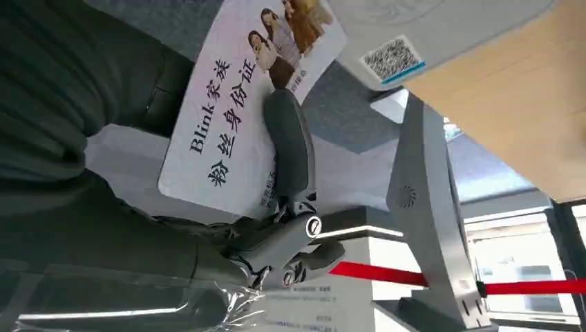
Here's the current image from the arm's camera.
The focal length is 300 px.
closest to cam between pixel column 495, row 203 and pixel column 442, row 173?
pixel column 442, row 173
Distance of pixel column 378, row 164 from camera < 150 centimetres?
no
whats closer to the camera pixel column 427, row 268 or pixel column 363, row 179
pixel column 427, row 268
